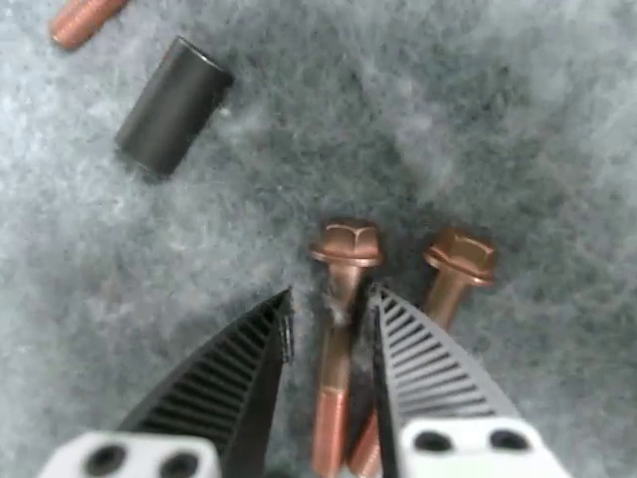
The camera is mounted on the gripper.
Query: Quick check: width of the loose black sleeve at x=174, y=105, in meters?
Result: About 0.019 meters
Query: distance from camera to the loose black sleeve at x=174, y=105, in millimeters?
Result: About 118 millimeters
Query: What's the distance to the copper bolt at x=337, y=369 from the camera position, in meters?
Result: About 0.122 meters
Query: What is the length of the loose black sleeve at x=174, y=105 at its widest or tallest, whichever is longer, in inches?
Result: About 1.3 inches
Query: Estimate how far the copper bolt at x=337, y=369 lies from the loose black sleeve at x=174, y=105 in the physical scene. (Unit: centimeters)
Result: About 8.3 centimeters
